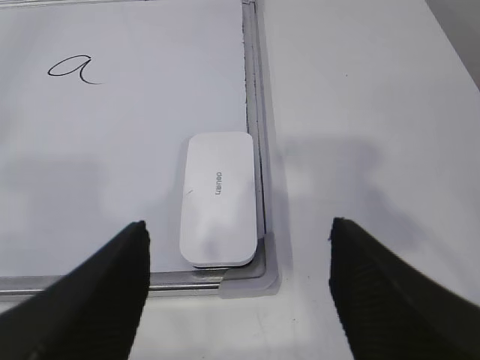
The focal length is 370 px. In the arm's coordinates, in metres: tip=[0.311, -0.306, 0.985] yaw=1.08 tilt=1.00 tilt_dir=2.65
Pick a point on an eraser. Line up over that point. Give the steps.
Eraser: pixel (218, 198)
Going straight down, the gripper lands at: (234, 334)
Gap right in the image: about -0.012 m
Gap up in the image: about 0.100 m
Image right, in the arm's axes = (cos(yaw), sin(yaw)) = (cos(1.08), sin(1.08)) = (0.471, 0.882)
Image up, in the arm's axes = (-sin(yaw), cos(yaw)) = (-0.882, 0.471)
Move = gap right * image right + gap up * image up = -0.012 * (0.471, 0.882) + 0.100 * (-0.882, 0.471) = (-0.094, 0.037) m
New position = tip + move = (0.311, -0.306) + (-0.094, 0.037) = (0.217, -0.269) m
Length of the move = sqrt((-0.094)^2 + 0.037^2) = 0.101 m
Lined up to begin with (within 0.02 m)? 0.101 >= 0.02, so no
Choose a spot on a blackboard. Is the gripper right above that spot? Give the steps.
Blackboard: pixel (113, 143)
Going straight down, the gripper lands at: (234, 334)
Gap right in the image: about -0.124 m
Gap up in the image: about 0.187 m
Image right, in the arm's axes = (cos(yaw), sin(yaw)) = (cos(1.08), sin(1.08)) = (0.471, 0.882)
Image up, in the arm's axes = (-sin(yaw), cos(yaw)) = (-0.882, 0.471)
Move = gap right * image right + gap up * image up = -0.124 * (0.471, 0.882) + 0.187 * (-0.882, 0.471) = (-0.223, -0.021) m
New position = tip + move = (0.311, -0.306) + (-0.223, -0.021) = (0.088, -0.327) m
Length of the move = sqrt((-0.223)^2 + (-0.021)^2) = 0.224 m
Lined up (within 0.02 m)? 0.224 >= 0.02, so no
